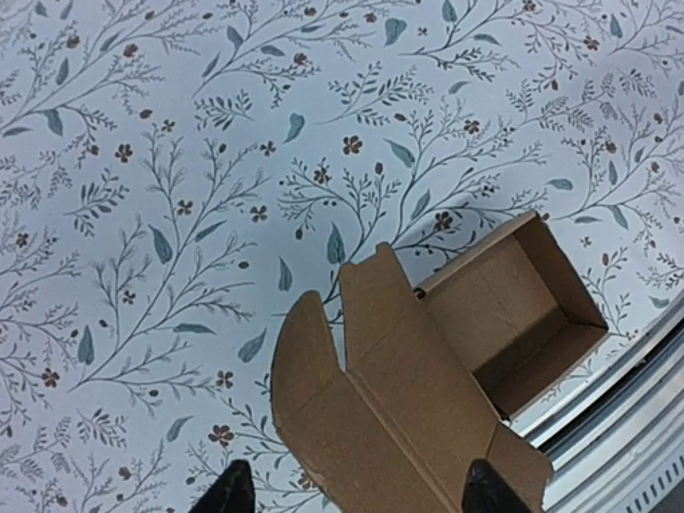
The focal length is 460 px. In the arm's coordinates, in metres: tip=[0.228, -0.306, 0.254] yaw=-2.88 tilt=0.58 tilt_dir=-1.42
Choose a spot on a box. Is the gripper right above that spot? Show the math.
Box: at (387, 430)
Going straight down, the gripper lands at: (343, 403)
Error right in the picture: about 0.021 m
Error up in the picture: about -0.017 m
Picture right, in the arm's axes = (cos(yaw), sin(yaw)) = (cos(-2.88), sin(-2.88)) = (-0.966, -0.259)
Picture up, in the arm's axes = (-sin(yaw), cos(yaw)) = (0.259, -0.966)
Move = error right * picture right + error up * picture up = 0.021 * (-0.966, -0.259) + (-0.017) * (0.259, -0.966) = (-0.025, 0.011) m
New position = tip + move = (0.228, -0.306) + (-0.025, 0.011) = (0.203, -0.295) m
Length of the move = sqrt((-0.025)^2 + 0.011^2) = 0.027 m
Lined up (within 0.02 m)? 0.027 >= 0.02, so no
